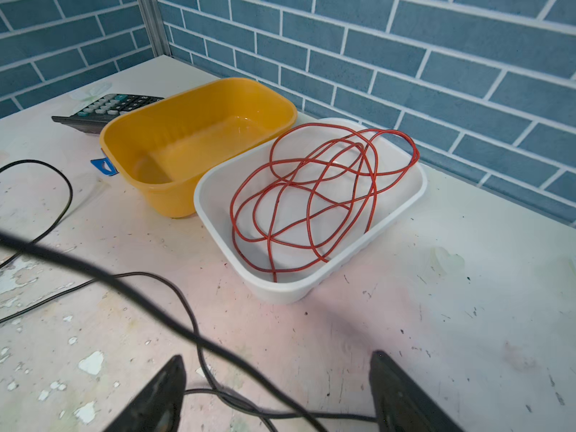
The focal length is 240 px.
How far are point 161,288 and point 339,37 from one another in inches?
17.00

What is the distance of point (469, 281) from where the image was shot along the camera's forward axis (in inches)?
11.15

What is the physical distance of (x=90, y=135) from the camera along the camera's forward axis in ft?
1.305

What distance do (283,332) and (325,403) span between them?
0.063m

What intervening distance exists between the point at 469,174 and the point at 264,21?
438 mm

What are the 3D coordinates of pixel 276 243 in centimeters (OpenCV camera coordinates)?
(-1.5, 3.2, 28.9)

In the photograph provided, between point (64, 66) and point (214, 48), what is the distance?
0.317 metres

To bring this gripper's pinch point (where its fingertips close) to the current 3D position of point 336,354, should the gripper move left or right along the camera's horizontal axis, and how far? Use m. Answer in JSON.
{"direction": "right", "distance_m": 0.051}

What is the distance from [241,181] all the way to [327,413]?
23.8 centimetres

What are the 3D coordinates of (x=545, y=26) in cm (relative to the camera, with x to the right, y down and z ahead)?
(27.5, -19.1, 28.7)

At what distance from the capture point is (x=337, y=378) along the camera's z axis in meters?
0.213

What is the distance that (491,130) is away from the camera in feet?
1.197

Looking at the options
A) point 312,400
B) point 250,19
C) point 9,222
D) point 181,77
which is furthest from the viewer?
point 181,77

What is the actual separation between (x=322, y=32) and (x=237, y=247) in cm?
36.4

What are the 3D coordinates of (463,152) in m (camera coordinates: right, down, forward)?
(0.272, -0.093, 0.400)

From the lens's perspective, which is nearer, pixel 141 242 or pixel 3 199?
pixel 141 242

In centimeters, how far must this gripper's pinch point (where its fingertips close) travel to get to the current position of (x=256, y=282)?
10.2

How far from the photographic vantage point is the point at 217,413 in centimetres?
19.0

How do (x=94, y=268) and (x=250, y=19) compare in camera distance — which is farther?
(x=250, y=19)

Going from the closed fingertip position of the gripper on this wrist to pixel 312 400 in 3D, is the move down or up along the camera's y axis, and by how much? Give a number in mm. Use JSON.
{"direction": "down", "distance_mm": 92}

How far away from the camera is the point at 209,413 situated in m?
0.190

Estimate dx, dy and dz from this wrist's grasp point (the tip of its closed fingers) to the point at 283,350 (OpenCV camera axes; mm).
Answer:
(2, 64, 131)

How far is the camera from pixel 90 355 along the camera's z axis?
0.676 feet

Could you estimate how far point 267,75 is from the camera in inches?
20.84

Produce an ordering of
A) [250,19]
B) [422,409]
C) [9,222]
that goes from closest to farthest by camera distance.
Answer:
1. [422,409]
2. [9,222]
3. [250,19]

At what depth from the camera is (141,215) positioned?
30.5cm

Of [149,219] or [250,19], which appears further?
[250,19]
